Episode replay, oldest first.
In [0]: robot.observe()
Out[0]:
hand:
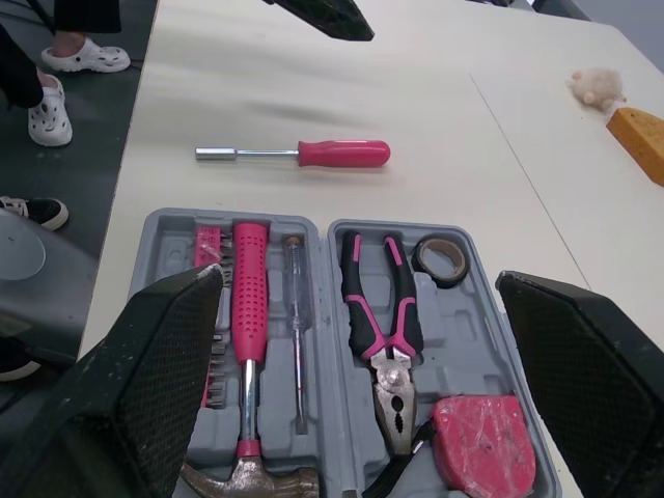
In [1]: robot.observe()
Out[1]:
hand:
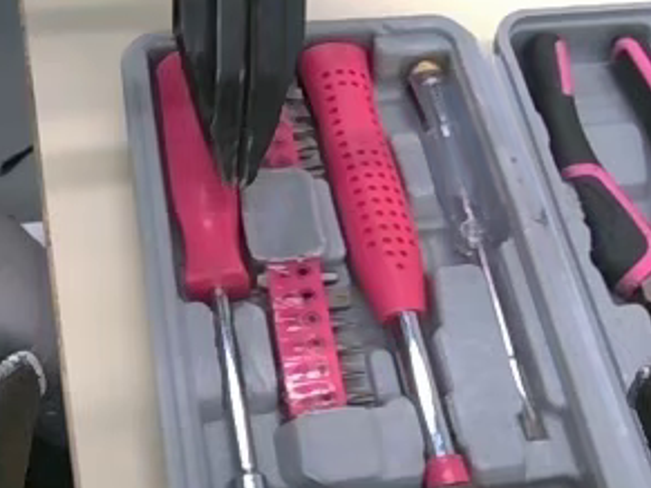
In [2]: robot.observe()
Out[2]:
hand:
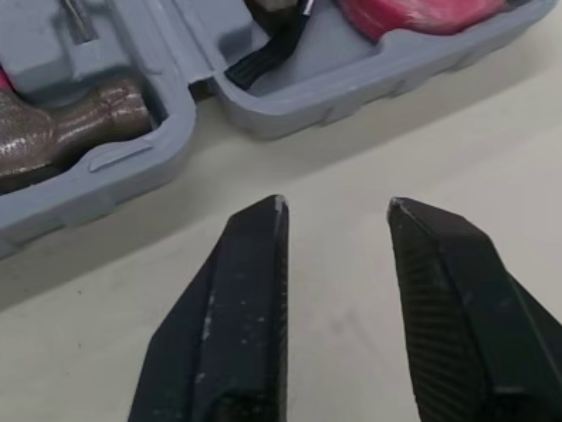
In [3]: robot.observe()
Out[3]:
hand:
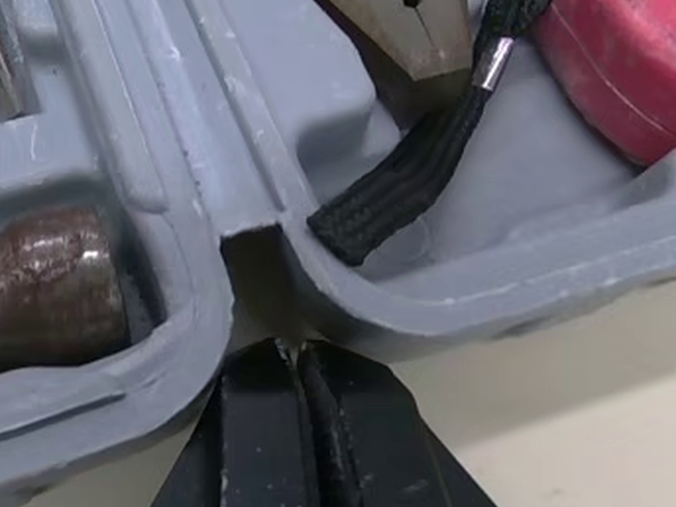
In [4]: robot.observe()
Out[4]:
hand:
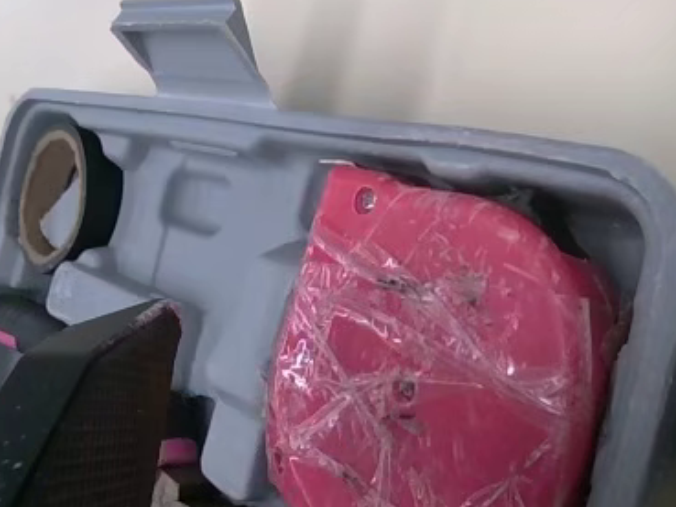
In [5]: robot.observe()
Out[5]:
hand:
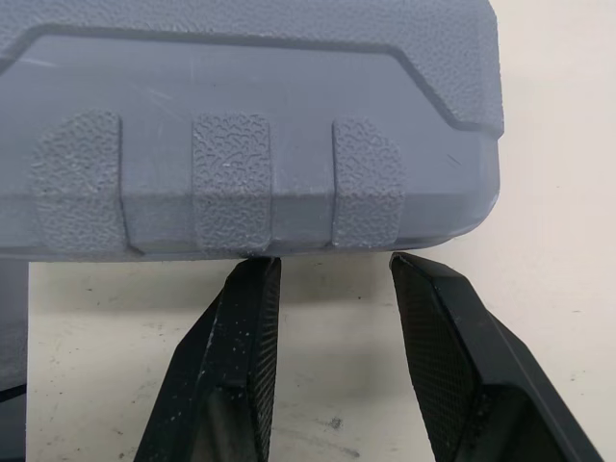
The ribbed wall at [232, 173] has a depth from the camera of 65 millimeters.
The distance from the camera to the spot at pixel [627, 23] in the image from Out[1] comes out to 322 millimeters.
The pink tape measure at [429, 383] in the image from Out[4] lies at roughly 99 millimeters from the camera.
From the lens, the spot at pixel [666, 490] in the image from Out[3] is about 105 millimeters away.
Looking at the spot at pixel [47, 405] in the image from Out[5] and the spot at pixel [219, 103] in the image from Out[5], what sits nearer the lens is the spot at pixel [219, 103] in the image from Out[5].
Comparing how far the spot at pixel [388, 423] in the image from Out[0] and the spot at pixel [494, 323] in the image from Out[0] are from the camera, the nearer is the spot at pixel [388, 423] in the image from Out[0].
